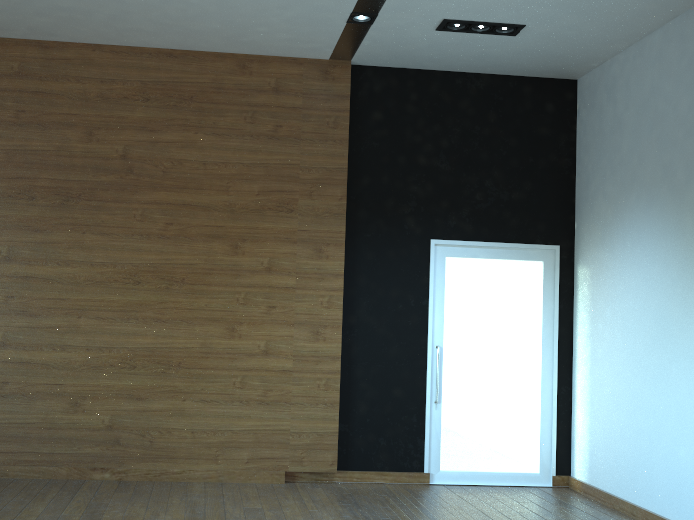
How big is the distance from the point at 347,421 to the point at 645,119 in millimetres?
3492

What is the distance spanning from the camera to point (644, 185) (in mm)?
6964

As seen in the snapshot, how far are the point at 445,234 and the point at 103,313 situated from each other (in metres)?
3.09

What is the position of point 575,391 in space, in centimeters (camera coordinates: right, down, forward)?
(204, 118, 803)

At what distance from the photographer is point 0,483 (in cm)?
692

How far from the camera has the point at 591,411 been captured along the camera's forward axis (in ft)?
25.2

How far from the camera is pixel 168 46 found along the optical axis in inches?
297

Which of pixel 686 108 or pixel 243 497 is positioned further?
pixel 243 497

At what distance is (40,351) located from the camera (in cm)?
727

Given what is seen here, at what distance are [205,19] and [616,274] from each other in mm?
3888

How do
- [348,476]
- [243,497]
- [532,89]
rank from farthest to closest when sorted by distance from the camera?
1. [532,89]
2. [348,476]
3. [243,497]

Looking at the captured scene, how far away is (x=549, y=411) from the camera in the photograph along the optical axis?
8.05 m

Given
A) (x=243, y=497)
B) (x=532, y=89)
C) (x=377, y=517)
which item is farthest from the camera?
(x=532, y=89)

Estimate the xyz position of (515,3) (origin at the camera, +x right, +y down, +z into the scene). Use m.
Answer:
(1.19, -1.83, 6.38)

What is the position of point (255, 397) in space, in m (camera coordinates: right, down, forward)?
(-0.78, 1.18, 7.54)

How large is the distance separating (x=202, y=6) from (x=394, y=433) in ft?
13.0

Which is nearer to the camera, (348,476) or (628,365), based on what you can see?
(628,365)

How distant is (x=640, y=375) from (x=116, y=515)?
403 cm

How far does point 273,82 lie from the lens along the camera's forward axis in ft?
25.4

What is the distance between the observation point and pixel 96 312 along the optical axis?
737 centimetres

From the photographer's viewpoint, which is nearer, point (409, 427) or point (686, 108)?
point (686, 108)

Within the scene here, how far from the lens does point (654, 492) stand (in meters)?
6.61

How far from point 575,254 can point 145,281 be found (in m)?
3.87
